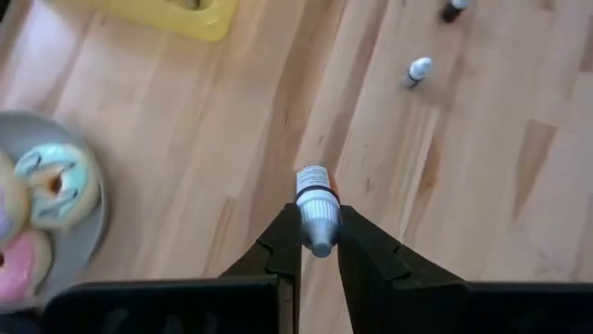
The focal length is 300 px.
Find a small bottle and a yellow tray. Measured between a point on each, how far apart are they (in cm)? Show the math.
Small bottle: at (318, 200), depth ≈ 10.4 cm
Yellow tray: at (202, 23), depth ≈ 30.2 cm
Gap in the image plane ≈ 19.0 cm
Depth gap = 30.2 - 10.4 = 19.8 cm
Distance = √(gap in the image plane² + depth gap²) = √(19.0² + 19.8²) = 27.4 cm
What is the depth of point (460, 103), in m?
0.323
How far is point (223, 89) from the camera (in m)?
0.325
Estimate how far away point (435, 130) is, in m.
0.321
